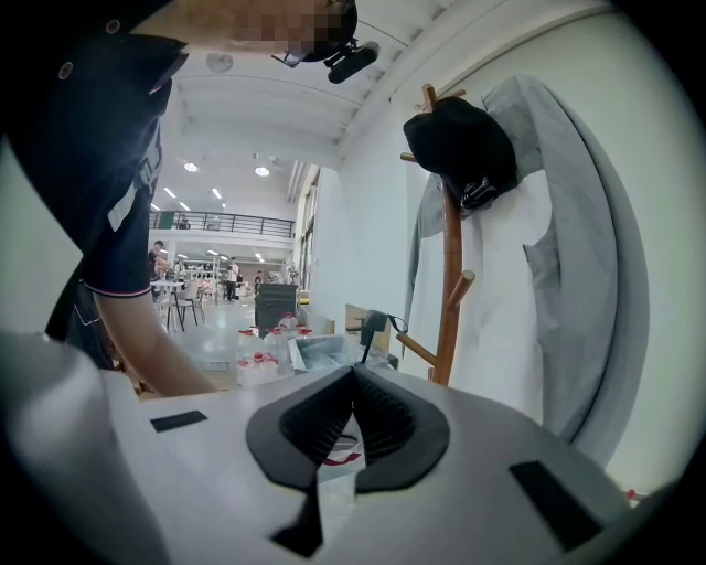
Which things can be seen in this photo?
There is a person in a dark short-sleeved shirt, a wooden coat stand with a black cap and a grey garment, clear bottles with red caps, chairs, and distant people.
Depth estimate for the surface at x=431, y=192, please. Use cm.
Somewhere near 39.8 cm.
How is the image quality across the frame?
Brightly lit, with fisheye distortion and dark corners.
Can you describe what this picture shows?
A fisheye view past a gripper's dark jaws shows a person leaning in on the left, a wooden coat stand hung with clothing on the right, and a large bright workspace with people in the background.
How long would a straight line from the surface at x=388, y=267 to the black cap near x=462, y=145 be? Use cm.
About 79.2 cm apart.
